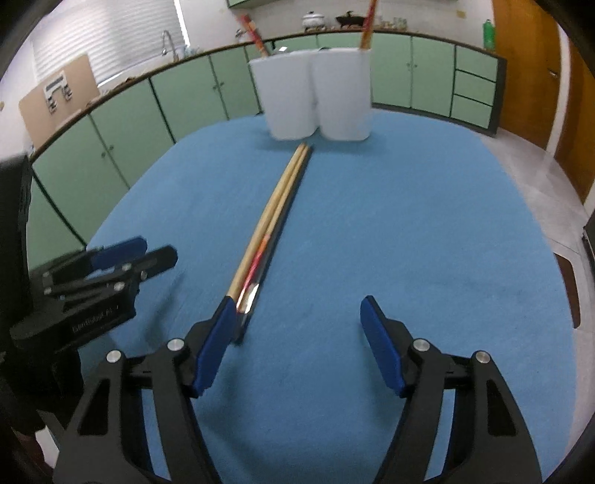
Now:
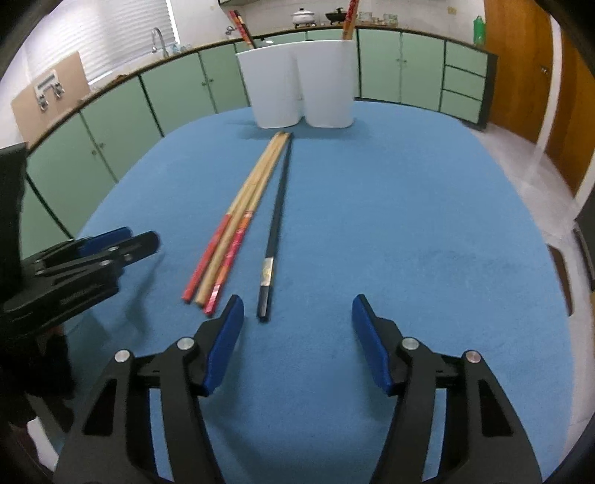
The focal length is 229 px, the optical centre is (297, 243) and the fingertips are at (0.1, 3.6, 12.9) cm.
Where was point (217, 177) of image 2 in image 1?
[234, 191]
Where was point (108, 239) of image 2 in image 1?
[121, 252]
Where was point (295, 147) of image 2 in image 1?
[314, 161]
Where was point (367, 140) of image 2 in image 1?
[386, 154]
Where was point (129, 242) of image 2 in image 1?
[144, 258]
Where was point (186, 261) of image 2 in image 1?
[206, 283]
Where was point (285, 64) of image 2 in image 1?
[301, 74]
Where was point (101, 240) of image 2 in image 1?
[114, 252]
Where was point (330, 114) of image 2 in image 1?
[346, 125]
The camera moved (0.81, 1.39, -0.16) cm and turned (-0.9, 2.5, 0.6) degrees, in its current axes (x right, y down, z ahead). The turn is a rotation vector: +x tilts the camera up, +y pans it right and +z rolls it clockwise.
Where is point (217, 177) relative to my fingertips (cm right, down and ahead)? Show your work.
Same point in image 1: (234, 191)
Lens distortion: too large to triangulate
Estimated depth ≈ 23.4 cm
Right of the camera ≈ -8.9 cm
Down from the camera ≈ -7.3 cm
Offset = (right, down, depth) − fingertips = (-8.9, -7.3, 23.4) − (0.1, 3.6, 12.9) = (-9.0, -10.9, 10.5) cm
Would the fingertips close on that exact spot? no
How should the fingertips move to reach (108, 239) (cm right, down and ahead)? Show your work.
Same point in image 1: (121, 252)
Lens distortion: too large to triangulate
Estimated depth ≈ 15.9 cm
Right of the camera ≈ -17.7 cm
Down from the camera ≈ -0.4 cm
Offset = (right, down, depth) − fingertips = (-17.7, -0.4, 15.9) − (0.1, 3.6, 12.9) = (-17.8, -4.0, 3.0) cm
Would the fingertips close on that exact spot? no
